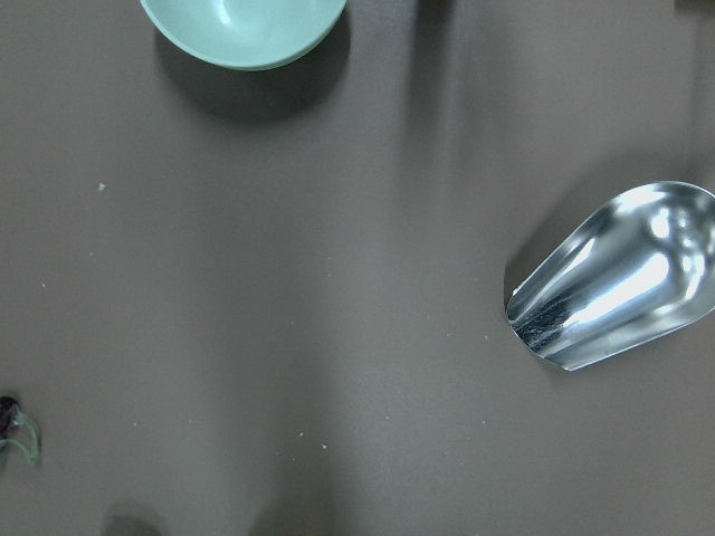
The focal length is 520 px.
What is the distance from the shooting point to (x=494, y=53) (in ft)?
1.181

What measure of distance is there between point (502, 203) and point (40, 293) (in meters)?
0.341

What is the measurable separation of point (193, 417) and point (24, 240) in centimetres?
17.8

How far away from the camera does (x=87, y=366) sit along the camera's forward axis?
0.381 meters

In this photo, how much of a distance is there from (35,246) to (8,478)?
0.179 meters

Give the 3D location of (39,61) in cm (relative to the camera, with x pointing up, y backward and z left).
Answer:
(14.5, -36.5, 22.6)

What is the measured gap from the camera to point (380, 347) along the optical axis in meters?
0.377

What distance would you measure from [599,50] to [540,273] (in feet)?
0.528

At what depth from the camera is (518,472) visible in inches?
15.08

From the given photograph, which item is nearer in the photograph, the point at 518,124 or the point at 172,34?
the point at 172,34

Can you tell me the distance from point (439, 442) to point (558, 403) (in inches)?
3.60

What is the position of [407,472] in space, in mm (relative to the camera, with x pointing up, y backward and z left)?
(-154, -384, -36)

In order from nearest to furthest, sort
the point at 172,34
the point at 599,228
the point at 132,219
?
the point at 172,34, the point at 599,228, the point at 132,219

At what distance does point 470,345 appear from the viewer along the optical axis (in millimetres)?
376

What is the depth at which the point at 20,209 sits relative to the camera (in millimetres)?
373

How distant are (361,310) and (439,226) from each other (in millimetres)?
83

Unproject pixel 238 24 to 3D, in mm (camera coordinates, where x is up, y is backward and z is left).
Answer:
(167, -356, 83)

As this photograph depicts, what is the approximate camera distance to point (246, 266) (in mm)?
374

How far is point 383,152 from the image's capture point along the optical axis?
36.6cm

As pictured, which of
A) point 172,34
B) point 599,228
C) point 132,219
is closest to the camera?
point 172,34

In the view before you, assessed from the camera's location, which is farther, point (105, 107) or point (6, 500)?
point (6, 500)

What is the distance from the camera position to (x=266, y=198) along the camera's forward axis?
1.215 feet
